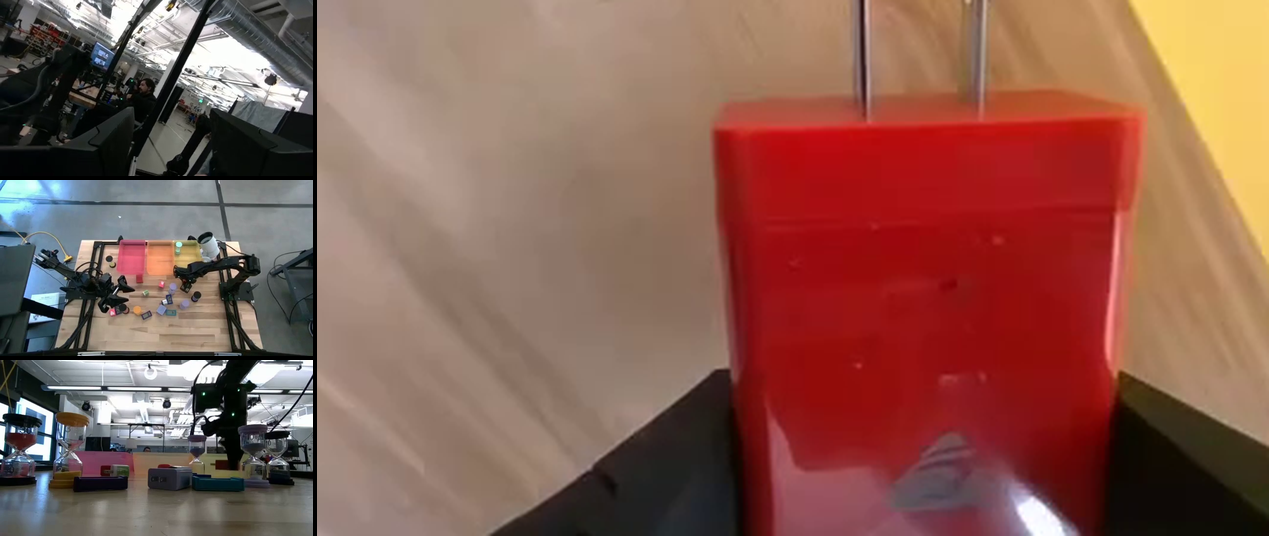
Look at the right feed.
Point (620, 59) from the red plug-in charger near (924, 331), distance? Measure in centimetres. roughly 7.1 centimetres
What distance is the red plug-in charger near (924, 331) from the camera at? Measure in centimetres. roughly 8.2 centimetres
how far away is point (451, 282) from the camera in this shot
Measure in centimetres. roughly 13.3 centimetres
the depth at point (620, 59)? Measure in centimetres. roughly 12.3 centimetres
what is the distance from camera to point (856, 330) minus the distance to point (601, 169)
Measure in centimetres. roughly -4.6 centimetres
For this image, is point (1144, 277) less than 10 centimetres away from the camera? no
